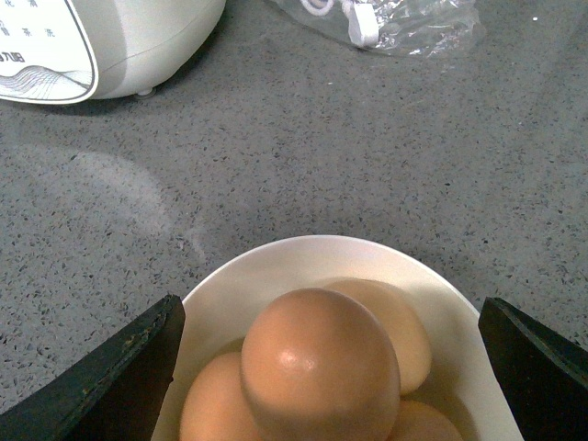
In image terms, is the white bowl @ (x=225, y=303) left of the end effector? yes
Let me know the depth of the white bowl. 5.5 inches
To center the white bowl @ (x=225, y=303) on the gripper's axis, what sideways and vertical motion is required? left by 1.4 inches, then down by 1.0 inches
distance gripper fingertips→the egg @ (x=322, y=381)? 1.0 inches
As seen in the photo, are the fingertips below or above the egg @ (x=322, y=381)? above
